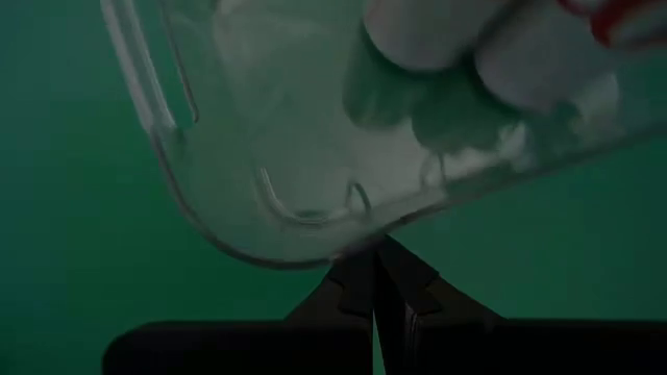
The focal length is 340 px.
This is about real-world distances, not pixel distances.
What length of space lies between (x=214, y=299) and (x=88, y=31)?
0.180 metres

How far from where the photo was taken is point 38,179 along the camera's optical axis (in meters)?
0.194

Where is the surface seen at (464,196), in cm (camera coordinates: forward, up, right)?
(22.7, -0.4, 8.6)

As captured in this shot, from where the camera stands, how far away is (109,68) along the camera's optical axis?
20.5cm

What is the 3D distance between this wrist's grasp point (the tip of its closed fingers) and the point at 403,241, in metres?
0.115

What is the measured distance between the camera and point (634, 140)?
0.237 m

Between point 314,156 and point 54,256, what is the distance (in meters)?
0.159

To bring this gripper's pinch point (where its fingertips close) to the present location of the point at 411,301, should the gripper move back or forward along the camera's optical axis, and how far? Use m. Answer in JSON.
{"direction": "back", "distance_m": 0.045}

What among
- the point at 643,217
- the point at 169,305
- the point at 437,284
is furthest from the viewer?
the point at 643,217

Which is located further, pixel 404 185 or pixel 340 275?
pixel 404 185

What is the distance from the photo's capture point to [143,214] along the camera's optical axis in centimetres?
19.9

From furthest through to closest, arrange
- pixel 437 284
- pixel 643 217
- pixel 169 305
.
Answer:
pixel 643 217 > pixel 169 305 > pixel 437 284

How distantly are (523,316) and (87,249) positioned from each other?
10.67 inches

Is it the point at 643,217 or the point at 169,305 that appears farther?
the point at 643,217

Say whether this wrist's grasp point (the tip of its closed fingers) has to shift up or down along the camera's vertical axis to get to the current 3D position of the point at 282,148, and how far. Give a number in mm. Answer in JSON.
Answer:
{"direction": "up", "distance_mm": 45}

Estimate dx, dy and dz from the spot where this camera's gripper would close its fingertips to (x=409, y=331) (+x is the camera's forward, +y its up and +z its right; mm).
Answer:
(-45, -8, 4)

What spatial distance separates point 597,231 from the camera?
0.231m

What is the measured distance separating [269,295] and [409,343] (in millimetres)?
138

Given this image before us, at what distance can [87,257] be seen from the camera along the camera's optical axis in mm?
192

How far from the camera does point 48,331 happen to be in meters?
0.183

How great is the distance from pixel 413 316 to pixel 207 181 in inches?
6.77

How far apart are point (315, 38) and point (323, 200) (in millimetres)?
105

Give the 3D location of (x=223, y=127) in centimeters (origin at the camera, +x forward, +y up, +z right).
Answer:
(20.8, 3.9, -6.9)

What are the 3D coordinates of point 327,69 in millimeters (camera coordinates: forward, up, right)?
(216, 78, -5)

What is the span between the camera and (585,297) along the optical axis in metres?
0.224

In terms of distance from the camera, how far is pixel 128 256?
0.194 metres
